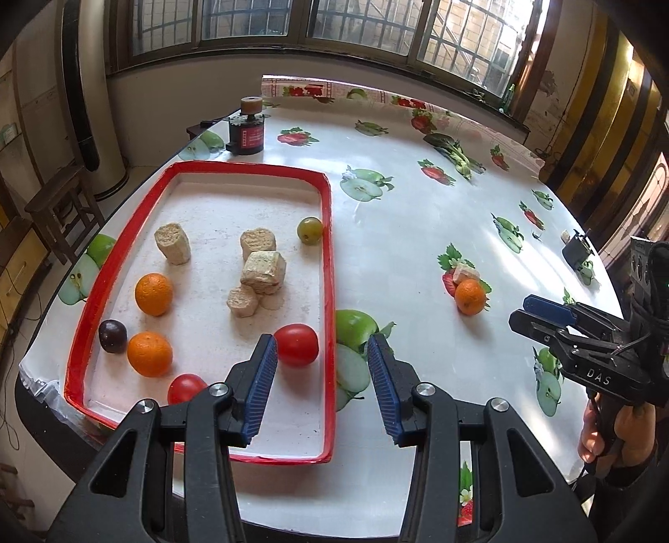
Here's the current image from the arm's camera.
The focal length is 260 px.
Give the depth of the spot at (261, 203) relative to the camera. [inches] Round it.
11 in
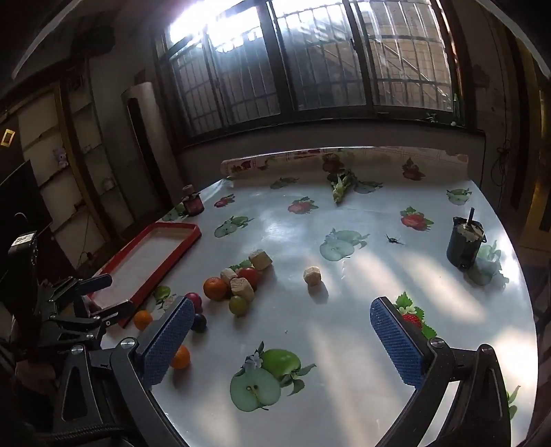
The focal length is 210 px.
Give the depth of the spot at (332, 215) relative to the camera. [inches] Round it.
18 in
